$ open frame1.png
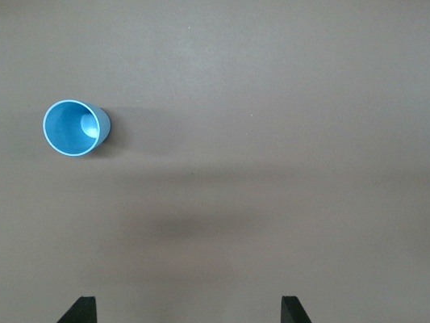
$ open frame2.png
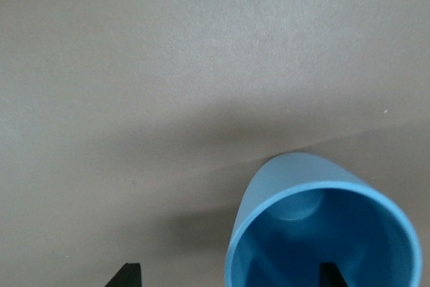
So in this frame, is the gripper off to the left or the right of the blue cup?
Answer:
left
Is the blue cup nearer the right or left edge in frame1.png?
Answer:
left
